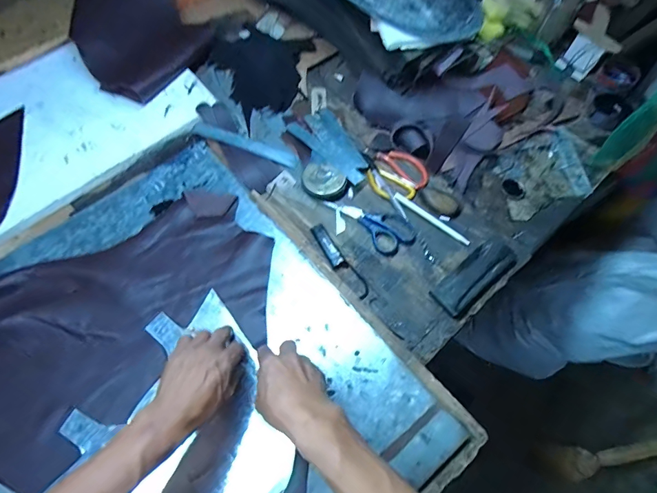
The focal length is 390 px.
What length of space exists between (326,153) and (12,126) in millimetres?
577

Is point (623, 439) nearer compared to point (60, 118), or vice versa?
point (60, 118)

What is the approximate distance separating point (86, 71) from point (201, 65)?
8.16 inches

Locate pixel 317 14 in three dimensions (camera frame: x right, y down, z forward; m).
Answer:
(-0.023, -0.496, 0.827)

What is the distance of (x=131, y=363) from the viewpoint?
1.753 feet

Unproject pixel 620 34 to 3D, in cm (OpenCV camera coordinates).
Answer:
(66.4, -48.2, 88.1)

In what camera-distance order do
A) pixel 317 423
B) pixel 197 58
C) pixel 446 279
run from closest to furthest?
pixel 317 423
pixel 446 279
pixel 197 58

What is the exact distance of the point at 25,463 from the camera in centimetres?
49.0

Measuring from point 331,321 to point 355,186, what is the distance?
0.25 m

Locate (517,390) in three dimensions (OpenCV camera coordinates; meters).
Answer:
(0.624, 0.474, 1.277)

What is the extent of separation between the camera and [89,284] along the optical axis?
55.2 centimetres

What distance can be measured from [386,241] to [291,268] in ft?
0.53

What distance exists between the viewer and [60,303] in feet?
1.82

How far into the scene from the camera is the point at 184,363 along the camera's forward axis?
0.44 m

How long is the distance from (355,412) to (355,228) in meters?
0.28

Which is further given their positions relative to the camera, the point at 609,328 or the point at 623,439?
the point at 623,439

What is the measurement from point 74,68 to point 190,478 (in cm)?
74.4

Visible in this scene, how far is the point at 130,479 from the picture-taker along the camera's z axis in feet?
1.16

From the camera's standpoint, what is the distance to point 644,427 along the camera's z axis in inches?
50.31

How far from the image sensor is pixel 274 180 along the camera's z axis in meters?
0.69

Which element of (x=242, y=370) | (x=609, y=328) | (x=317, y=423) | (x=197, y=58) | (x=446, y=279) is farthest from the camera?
(x=609, y=328)

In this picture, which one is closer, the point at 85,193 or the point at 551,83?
the point at 85,193

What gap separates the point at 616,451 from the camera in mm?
1236
